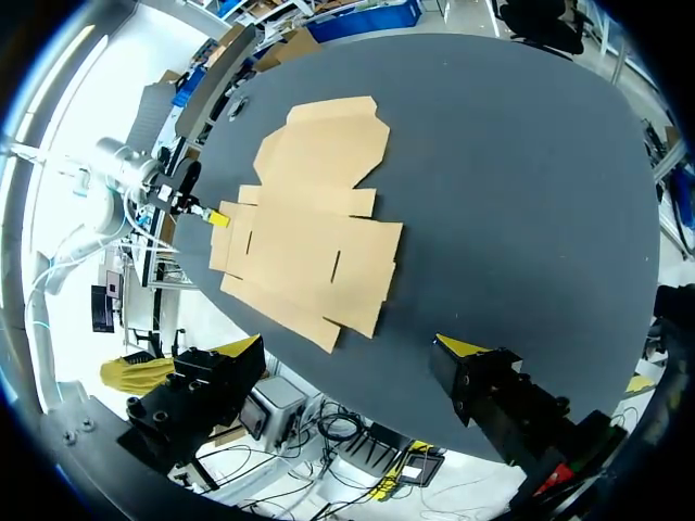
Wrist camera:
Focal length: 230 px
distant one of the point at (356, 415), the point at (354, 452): point at (356, 415)
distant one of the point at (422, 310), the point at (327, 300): point at (327, 300)
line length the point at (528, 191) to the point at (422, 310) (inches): 7.6
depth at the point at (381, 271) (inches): 10.6
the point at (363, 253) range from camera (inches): 11.3
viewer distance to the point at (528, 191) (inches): 7.8
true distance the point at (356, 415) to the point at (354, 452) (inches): 7.6
